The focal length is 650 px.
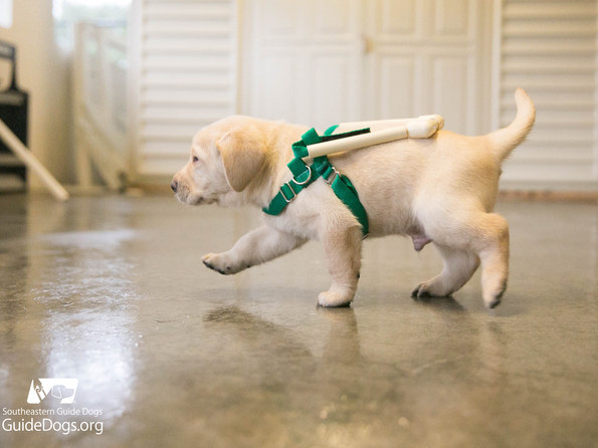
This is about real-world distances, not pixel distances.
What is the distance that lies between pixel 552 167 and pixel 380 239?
4264mm

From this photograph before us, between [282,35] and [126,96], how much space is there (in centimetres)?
207

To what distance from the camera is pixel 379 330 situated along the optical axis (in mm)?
1212

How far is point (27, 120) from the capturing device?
631cm

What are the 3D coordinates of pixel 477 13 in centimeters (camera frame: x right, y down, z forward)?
(178, -210, 652)

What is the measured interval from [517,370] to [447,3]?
6162 mm

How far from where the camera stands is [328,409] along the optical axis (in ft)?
2.63

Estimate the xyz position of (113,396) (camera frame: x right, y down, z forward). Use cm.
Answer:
(-24, 22, 84)

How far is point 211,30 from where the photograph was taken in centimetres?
675

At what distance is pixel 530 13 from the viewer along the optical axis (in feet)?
21.2

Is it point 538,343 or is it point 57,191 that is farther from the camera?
point 57,191

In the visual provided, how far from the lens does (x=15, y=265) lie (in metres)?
1.96

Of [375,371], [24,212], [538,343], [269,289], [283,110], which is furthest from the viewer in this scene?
[283,110]

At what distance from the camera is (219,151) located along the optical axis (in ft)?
4.81

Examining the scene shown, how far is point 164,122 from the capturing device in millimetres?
6947

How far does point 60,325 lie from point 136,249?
121 cm

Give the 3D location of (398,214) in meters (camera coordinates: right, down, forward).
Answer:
(0.22, -0.02, 1.46)

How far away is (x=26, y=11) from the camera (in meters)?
6.75

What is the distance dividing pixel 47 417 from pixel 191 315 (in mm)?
562

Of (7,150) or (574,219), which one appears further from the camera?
(7,150)

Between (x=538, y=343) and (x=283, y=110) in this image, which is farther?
(x=283, y=110)

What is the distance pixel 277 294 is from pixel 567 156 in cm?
579

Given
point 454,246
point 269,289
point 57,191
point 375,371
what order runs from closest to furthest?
point 375,371 < point 454,246 < point 269,289 < point 57,191
